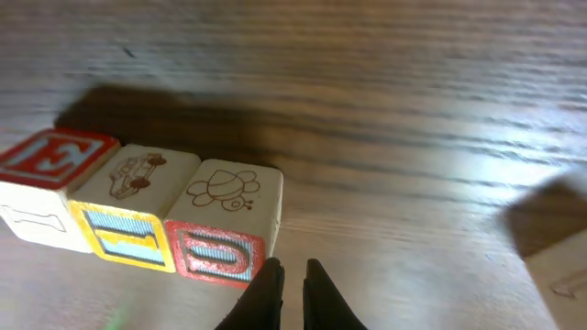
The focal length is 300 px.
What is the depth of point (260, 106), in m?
0.094
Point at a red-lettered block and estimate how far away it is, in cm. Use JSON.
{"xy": [48, 165], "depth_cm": 9.7}
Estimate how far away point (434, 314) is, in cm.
14.7
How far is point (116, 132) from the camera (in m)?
0.110
